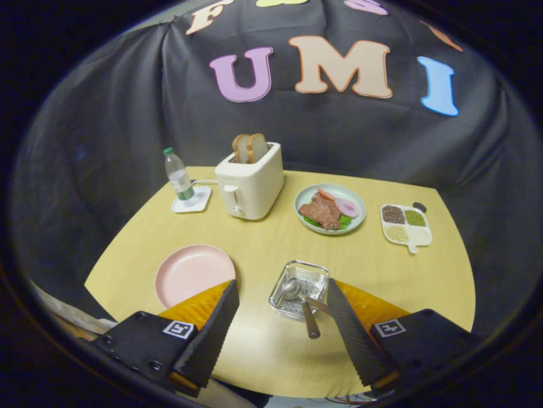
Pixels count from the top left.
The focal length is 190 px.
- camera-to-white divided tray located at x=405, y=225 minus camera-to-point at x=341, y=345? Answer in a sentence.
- From the viewpoint, the white divided tray located at x=405, y=225 is farther than the point at x=341, y=345 by approximately 7.3 in.
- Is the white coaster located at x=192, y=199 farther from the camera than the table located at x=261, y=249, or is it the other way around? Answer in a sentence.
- Of the white coaster located at x=192, y=199 and the table located at x=261, y=249, the one with the larger depth is the white coaster.
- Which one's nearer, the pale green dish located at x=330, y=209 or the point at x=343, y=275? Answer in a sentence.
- Between the pale green dish located at x=330, y=209 and the point at x=343, y=275, the lens is nearest to the point at x=343, y=275.
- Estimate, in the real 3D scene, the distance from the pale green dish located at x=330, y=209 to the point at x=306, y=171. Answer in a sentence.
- Measured point to point, the pale green dish located at x=330, y=209 and the point at x=306, y=171 are 14.5 in apart.
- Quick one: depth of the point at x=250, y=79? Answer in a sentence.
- From the viewpoint of this photo, the point at x=250, y=79 is 22.4 in away.
